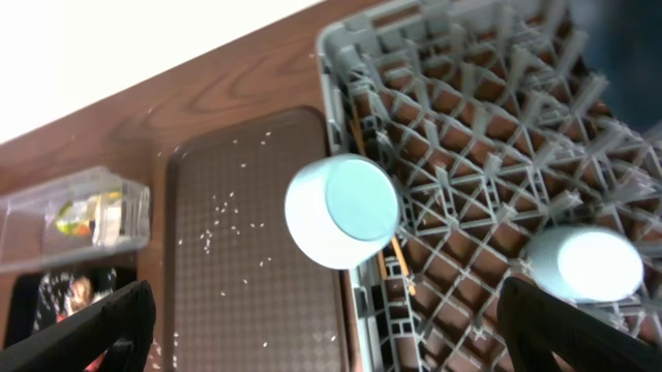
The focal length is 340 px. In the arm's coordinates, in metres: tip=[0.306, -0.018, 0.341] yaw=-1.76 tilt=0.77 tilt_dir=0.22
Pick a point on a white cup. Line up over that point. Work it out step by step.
White cup: pixel (341, 196)
Spot straight below the gripper: (430, 282)
Offset right in the picture: about -0.062 m
Offset up in the picture: about 0.079 m
Picture right, in the arm's axes = (cos(yaw), sin(yaw)) = (cos(-1.76), sin(-1.76)) = (-0.188, -0.982)
Picture up, in the arm's axes = (-sin(yaw), cos(yaw)) = (0.982, -0.188)
Move = offset right * picture right + offset up * picture up = -0.062 * (-0.188, -0.982) + 0.079 * (0.982, -0.188) = (0.089, 0.046) m
Goal = tip + move = (0.306, -0.018) + (0.089, 0.046) = (0.395, 0.028) m
Length of the move = sqrt(0.089^2 + 0.046^2) = 0.100 m
Lined up before the move (within 0.02 m)? 0.100 >= 0.02, so no
